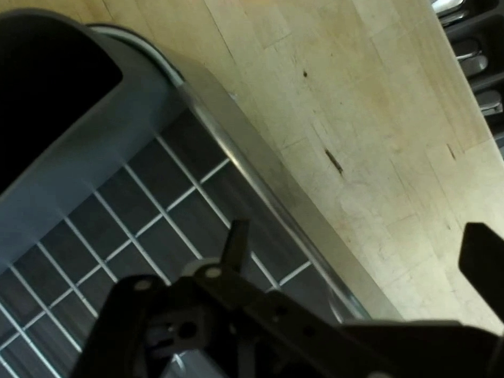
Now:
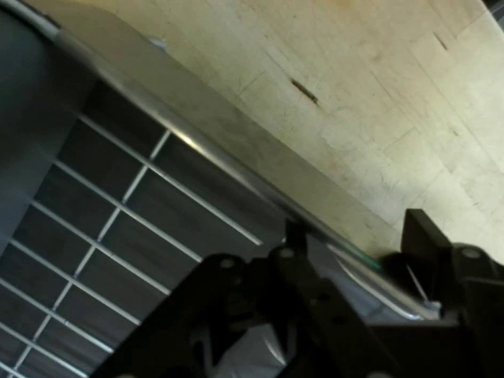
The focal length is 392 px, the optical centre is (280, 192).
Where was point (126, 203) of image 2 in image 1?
[168, 212]
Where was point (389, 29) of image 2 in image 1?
[412, 132]
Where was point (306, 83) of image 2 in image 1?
[336, 155]
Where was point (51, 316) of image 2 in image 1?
[72, 290]
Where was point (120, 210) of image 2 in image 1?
[163, 216]
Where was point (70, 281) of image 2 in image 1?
[100, 264]
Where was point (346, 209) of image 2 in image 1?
[346, 263]
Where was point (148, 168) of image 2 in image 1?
[196, 189]
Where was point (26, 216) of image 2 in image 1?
[85, 202]
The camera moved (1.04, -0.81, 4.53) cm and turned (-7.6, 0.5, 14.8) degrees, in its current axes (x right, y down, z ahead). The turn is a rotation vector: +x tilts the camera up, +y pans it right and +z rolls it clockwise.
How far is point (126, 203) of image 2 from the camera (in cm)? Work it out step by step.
Match in image 1: (168, 212)
Lens distortion: small
Corrected for the turn = (168, 212) rotated by (7.6, -0.5, -14.8) degrees = (167, 189)
Shift in x = 167 - 126 = 41 px
Pixels from centre = 167 - 280 = -113 px
Depth = (focal length × move right - pixels from centre × move ahead) / shift = (392 × 1.04 - (-113) × 4.53) / 41 = (407.68 - (-511.89)) / 41 = 919.57 / 41 = 22.4 cm
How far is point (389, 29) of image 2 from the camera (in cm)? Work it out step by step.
Match in image 1: (412, 132)
Lens distortion: small
Corrected for the turn = (412, 132) rotated by (7.6, -0.5, -14.8) degrees = (386, 45)
Shift in y = 45 - 29 = 16 px
Pixels from centre = 45 - 192 = -147 px
Depth = (focal length × move down - pixels from centre × move ahead) / shift = (392 × (-0.81) - (-147) × 4.53) / 16 = (-317.52 - (-665.91)) / 16 = 348.39 / 16 = 21.8 cm
